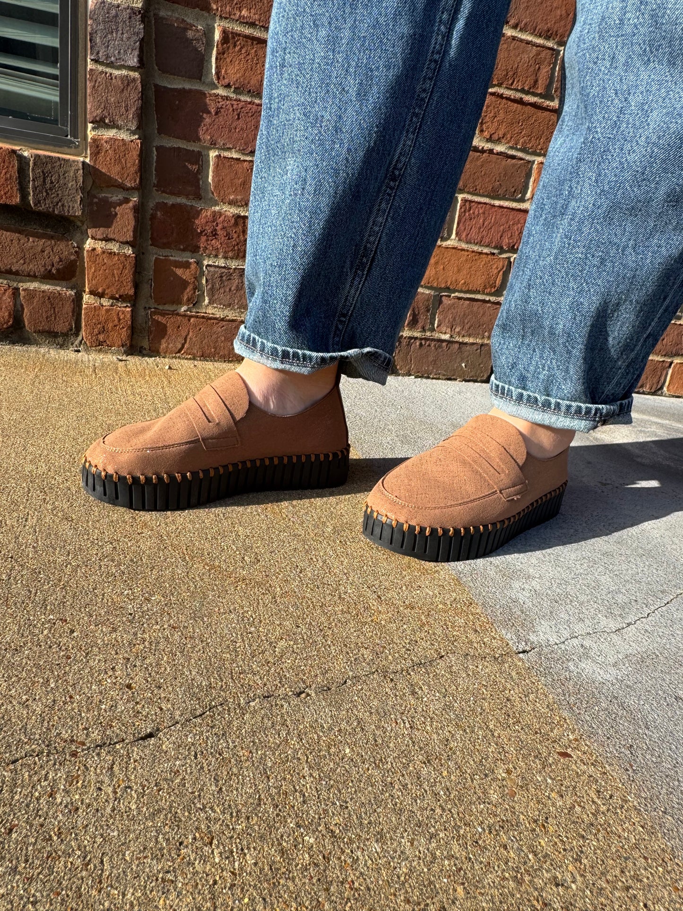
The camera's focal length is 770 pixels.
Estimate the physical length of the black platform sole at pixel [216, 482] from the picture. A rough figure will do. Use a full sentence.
The estimated length of the black platform sole at pixel [216, 482] is 25 cm.
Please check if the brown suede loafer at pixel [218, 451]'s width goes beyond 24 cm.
No
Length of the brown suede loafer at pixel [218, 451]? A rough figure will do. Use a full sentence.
At its longest, the brown suede loafer at pixel [218, 451] measures roughly 26 cm.
